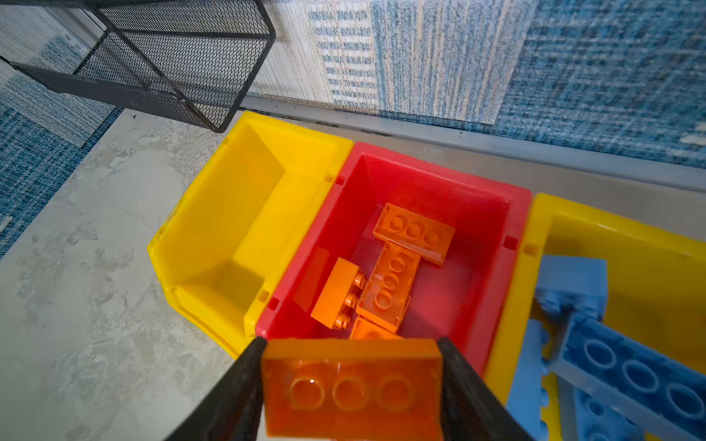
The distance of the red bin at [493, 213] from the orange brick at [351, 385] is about 14 cm.
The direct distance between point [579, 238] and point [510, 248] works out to 4 cm.
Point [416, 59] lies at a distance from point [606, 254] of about 21 cm.
